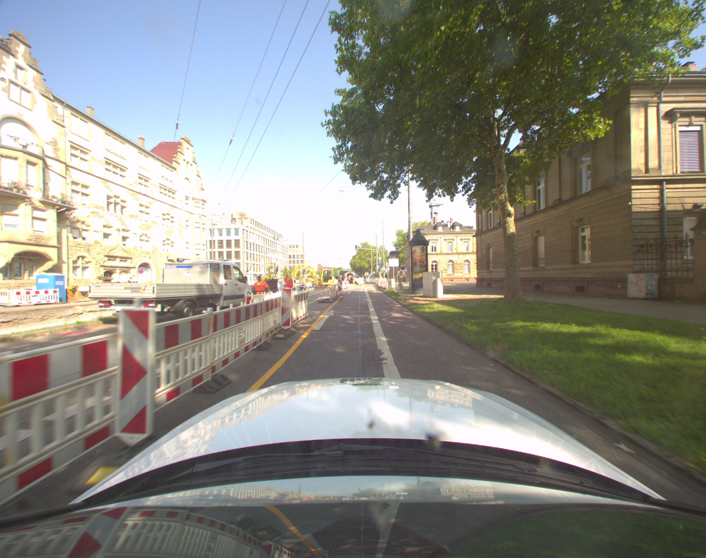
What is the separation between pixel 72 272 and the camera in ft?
84.6

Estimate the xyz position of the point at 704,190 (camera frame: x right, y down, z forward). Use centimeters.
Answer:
(1555, -386, 1186)

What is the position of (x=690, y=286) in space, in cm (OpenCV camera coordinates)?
(1258, 34, 1001)

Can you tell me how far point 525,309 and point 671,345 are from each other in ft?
16.4

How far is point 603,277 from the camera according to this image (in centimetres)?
1339

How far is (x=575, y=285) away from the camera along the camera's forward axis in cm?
1500

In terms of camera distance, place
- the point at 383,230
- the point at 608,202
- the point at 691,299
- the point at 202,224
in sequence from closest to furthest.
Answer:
1. the point at 691,299
2. the point at 608,202
3. the point at 202,224
4. the point at 383,230

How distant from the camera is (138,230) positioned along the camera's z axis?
110 ft

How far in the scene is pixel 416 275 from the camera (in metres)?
21.4

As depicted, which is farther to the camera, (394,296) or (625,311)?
(394,296)

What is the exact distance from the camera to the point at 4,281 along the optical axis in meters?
20.5

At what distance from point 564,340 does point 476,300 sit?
8114 mm

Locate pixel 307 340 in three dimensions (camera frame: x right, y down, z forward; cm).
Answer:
(-134, 165, 706)

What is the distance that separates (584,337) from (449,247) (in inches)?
2058

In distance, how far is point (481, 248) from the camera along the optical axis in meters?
26.6

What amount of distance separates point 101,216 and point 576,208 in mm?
42530

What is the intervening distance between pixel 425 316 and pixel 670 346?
6.19m

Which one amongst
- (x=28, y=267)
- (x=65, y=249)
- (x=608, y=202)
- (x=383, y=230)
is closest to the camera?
(x=608, y=202)

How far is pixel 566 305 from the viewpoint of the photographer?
32.5 feet

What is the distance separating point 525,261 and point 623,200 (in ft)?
25.6

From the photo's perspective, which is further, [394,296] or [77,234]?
[77,234]

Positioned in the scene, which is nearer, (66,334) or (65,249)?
(66,334)

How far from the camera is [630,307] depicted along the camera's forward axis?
30.5 ft
